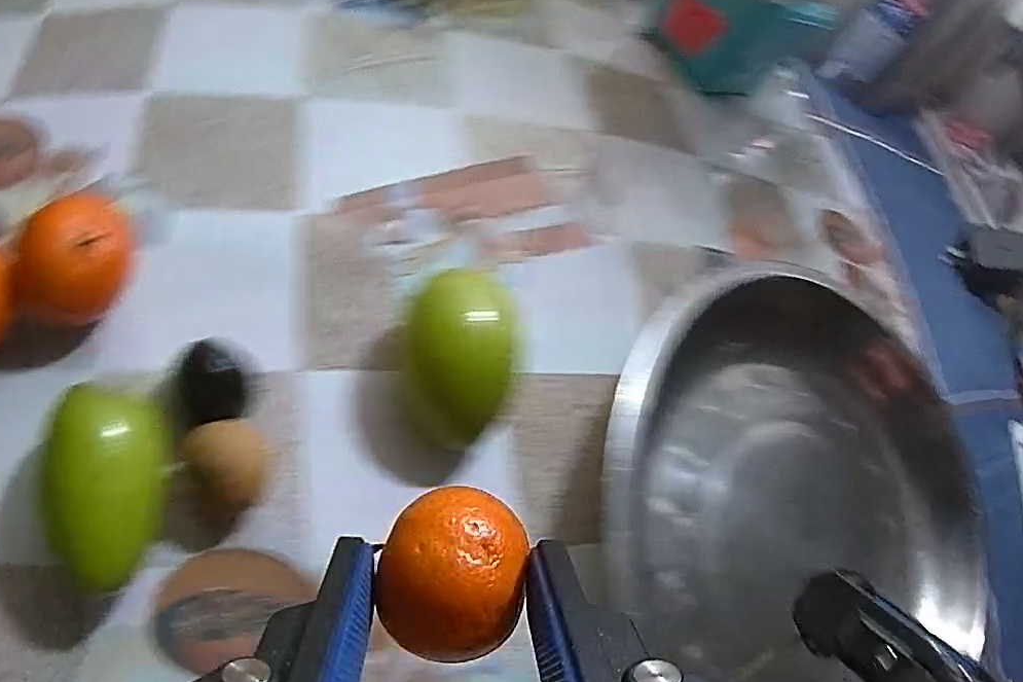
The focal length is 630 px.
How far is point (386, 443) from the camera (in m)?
0.197
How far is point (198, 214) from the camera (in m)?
0.207
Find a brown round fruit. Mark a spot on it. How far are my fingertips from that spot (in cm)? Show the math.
Where the fingertips would meet: at (441, 553), depth ≈ 13.1 cm
Brown round fruit: at (225, 462), depth ≈ 15.8 cm
Forward = object depth - fingertip depth = 15.8 - 13.1 = 2.7 cm
Right of the fingertips ≈ -5.7 cm
Down from the fingertips ≈ -1.6 cm
Distance = √(forward² + right² + down²) = √(2.7² + (-5.7)² + (-1.6)²) = 6.5 cm
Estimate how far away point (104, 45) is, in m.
0.222
